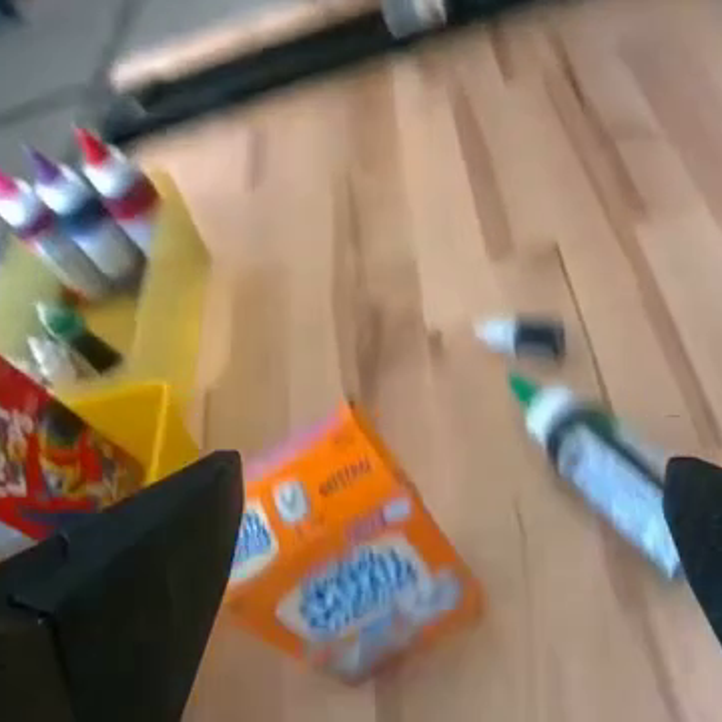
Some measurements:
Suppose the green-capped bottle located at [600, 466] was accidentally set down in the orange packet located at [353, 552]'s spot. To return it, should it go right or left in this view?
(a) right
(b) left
a
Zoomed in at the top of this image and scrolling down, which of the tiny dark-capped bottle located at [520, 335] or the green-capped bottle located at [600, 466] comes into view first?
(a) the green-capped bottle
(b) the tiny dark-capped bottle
b
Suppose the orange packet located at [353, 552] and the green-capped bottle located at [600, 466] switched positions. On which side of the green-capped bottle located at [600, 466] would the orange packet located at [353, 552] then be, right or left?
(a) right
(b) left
a
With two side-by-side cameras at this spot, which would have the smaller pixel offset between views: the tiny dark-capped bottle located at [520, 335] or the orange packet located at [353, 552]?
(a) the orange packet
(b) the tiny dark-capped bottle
b
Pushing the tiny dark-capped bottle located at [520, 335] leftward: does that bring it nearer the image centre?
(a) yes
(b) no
a
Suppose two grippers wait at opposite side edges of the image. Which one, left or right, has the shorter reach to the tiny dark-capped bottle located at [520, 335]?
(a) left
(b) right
b
